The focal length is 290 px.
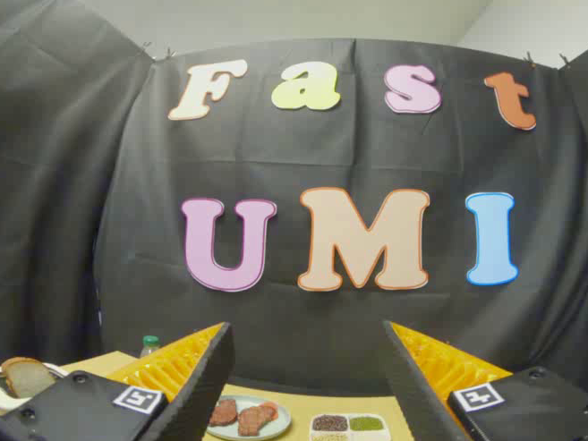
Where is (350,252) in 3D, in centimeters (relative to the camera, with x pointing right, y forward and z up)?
(13.9, 71.5, -9.3)

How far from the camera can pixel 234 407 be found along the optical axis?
518 millimetres

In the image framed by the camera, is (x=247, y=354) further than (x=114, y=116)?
No

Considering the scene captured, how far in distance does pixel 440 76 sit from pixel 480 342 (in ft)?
2.952

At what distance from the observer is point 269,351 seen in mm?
731

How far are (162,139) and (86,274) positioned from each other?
594 mm

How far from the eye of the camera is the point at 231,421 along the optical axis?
1.505 feet

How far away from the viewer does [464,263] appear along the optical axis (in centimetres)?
64.7

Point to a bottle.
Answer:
(150, 346)

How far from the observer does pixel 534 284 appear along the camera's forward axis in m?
0.583

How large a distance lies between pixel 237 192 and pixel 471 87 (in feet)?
2.614

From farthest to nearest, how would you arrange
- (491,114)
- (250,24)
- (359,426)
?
(250,24)
(491,114)
(359,426)

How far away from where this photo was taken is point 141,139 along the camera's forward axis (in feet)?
2.926

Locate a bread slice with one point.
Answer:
(26,375)

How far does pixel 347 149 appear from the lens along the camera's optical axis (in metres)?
0.744

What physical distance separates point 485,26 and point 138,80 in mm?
1910

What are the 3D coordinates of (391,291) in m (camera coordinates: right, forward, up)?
(0.240, 0.683, -0.204)

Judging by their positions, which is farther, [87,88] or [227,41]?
[227,41]

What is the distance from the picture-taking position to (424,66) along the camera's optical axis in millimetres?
732
